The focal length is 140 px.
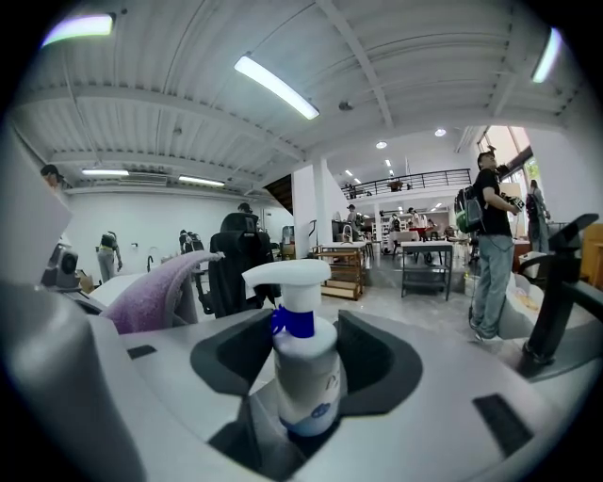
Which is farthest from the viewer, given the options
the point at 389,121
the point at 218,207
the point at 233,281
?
the point at 218,207

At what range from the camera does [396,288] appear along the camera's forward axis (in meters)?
2.079

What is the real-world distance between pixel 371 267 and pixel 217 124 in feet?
12.153

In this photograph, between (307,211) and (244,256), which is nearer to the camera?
(244,256)

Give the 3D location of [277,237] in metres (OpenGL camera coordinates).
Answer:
(-1.105, 0.164, -5.674)

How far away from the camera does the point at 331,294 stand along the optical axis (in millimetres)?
2136

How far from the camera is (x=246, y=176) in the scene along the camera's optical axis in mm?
3664

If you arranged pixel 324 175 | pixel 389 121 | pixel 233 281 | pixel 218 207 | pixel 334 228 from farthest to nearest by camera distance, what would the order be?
pixel 218 207, pixel 334 228, pixel 324 175, pixel 389 121, pixel 233 281

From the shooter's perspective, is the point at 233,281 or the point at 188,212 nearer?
the point at 233,281

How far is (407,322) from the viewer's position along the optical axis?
1.191 meters

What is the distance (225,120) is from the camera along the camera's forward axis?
158.8 cm

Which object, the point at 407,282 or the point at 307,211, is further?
the point at 307,211

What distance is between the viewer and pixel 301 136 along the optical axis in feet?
7.847

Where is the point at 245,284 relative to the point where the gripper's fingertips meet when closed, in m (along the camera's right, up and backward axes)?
(-0.459, -0.285, -0.936)

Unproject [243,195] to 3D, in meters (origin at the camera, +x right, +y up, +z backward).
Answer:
(-2.155, 1.637, -4.644)

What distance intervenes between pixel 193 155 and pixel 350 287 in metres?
4.123

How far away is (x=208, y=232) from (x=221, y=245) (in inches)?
158.82

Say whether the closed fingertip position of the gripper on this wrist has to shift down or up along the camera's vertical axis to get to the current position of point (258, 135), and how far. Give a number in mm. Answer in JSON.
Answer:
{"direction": "up", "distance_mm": 1907}

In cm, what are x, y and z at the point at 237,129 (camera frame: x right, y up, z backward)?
(-105.6, 177.7, -177.6)

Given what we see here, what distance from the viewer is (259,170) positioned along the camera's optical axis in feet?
12.134

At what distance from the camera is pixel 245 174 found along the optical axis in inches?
143.19

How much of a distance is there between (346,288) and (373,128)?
2.785m

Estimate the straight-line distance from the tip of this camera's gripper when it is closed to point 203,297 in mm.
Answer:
1276

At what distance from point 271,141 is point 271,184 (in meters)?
2.060

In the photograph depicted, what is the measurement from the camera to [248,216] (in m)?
1.029

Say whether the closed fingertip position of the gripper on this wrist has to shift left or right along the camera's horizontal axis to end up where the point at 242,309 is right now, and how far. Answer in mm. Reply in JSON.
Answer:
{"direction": "left", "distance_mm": 474}

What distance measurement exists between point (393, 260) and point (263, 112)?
3.727 metres
